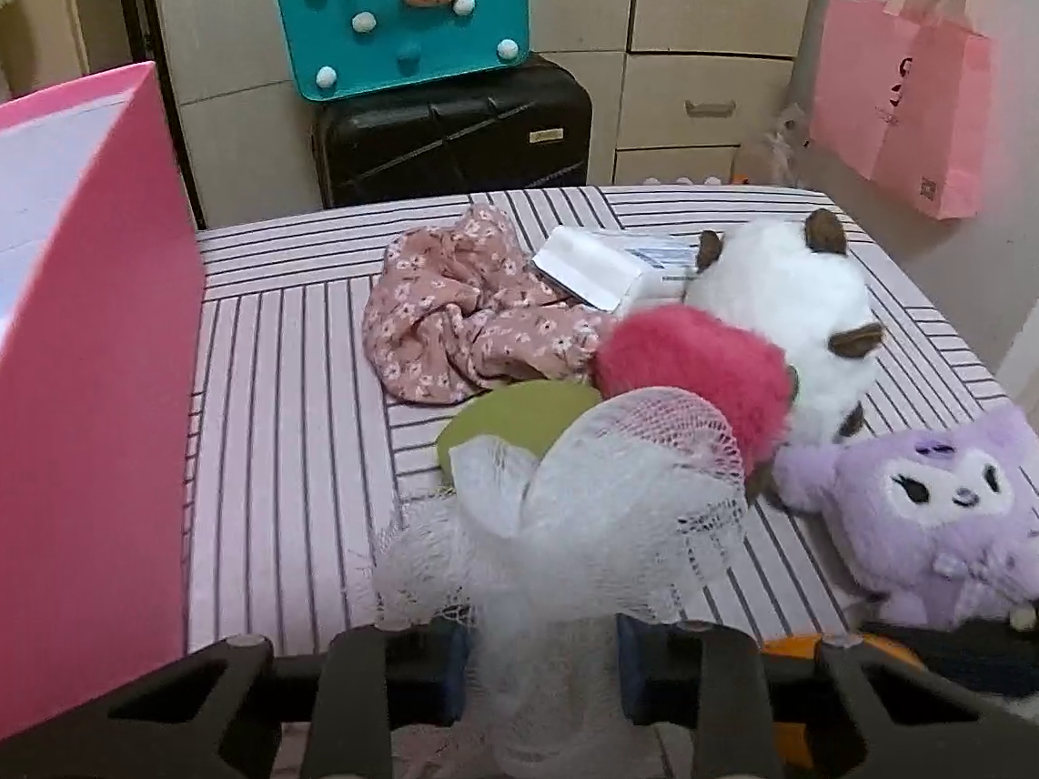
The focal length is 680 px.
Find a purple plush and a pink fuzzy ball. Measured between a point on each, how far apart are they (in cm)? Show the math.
Purple plush: pixel (926, 514), depth ≈ 17.8 cm
Pink fuzzy ball: pixel (678, 346), depth ≈ 17.9 cm
Difference in the image plane ≈ 9.1 cm
Depth difference = 17.9 - 17.8 = 0.1 cm
Total distance = sqrt(difference in the image plane^2 + depth difference^2) = sqrt(9.1^2 + 0.1^2) = 9.1 cm
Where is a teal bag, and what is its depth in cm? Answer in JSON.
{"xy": [410, 1], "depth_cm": 65.1}
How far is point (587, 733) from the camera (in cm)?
12.1
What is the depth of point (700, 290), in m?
0.222
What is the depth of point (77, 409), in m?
0.131
